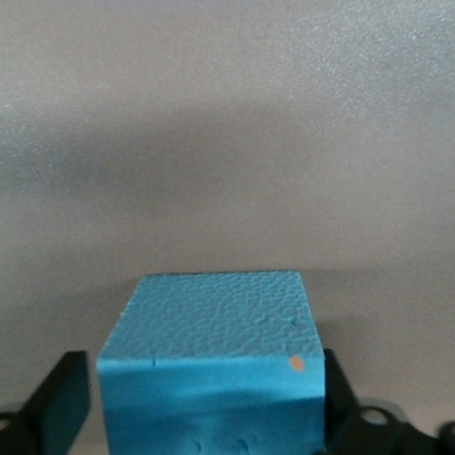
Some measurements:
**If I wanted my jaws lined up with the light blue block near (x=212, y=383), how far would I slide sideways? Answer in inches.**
0.2 inches to the right.

